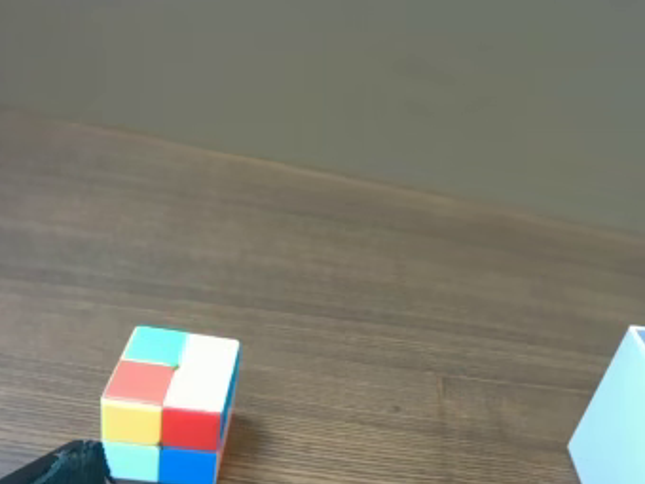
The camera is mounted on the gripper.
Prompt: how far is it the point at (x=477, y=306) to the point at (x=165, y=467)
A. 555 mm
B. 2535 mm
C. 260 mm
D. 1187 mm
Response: C. 260 mm

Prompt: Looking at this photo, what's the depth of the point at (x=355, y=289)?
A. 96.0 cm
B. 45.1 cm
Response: B. 45.1 cm

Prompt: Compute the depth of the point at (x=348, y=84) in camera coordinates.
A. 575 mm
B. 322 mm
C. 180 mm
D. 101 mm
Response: A. 575 mm

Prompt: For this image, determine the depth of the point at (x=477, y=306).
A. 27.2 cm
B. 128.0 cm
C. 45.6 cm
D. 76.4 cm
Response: C. 45.6 cm

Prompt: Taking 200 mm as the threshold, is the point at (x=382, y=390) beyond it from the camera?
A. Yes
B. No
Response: A. Yes

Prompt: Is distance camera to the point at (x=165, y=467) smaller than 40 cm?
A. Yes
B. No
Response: A. Yes

